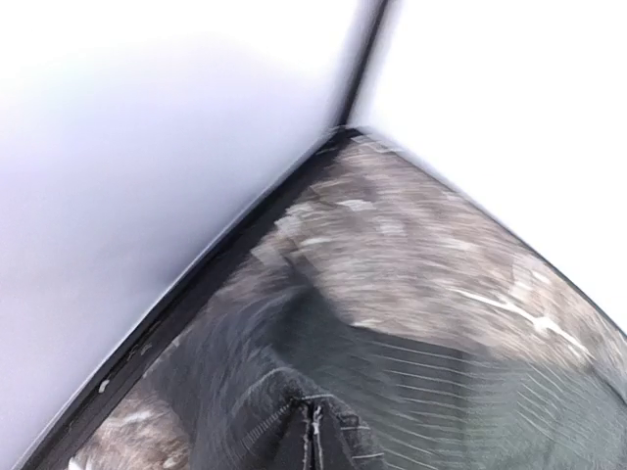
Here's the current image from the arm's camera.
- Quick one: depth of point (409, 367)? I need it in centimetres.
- 29.8 cm
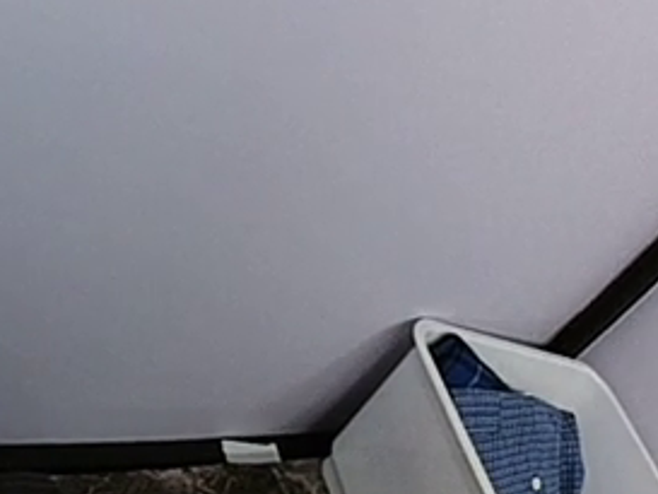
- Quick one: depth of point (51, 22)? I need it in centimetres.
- 33.4 cm
